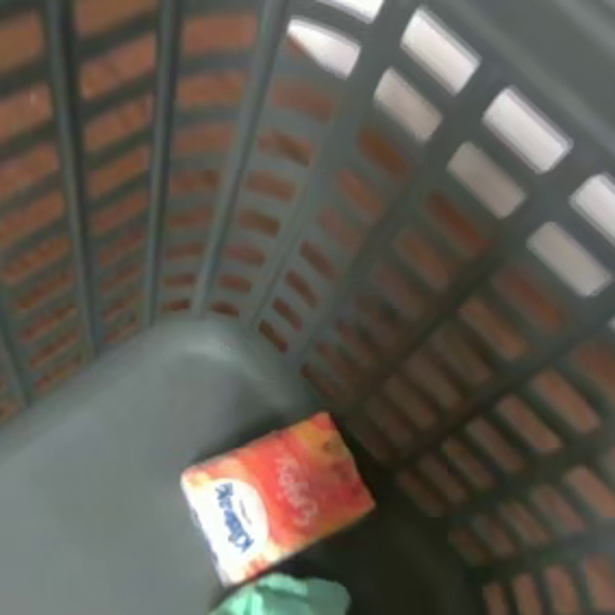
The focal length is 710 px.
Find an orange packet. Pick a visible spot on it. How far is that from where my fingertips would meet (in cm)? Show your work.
Where the fingertips would meet: at (308, 534), depth ≈ 9.5 cm
Orange packet: at (279, 496), depth ≈ 31.5 cm
Ahead = object depth − fingertip depth = 31.5 − 9.5 = 22.0 cm
Right of the fingertips ≈ -1.5 cm
Down from the fingertips ≈ 6.1 cm
Straight-line distance = √(ahead² + right² + down²) = √(22.0² + (-1.5)² + 6.1²) = 22.9 cm
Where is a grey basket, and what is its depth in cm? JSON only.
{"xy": [526, 218], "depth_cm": 20.9}
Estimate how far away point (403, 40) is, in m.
0.208
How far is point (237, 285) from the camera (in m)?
0.320
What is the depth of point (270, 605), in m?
0.295
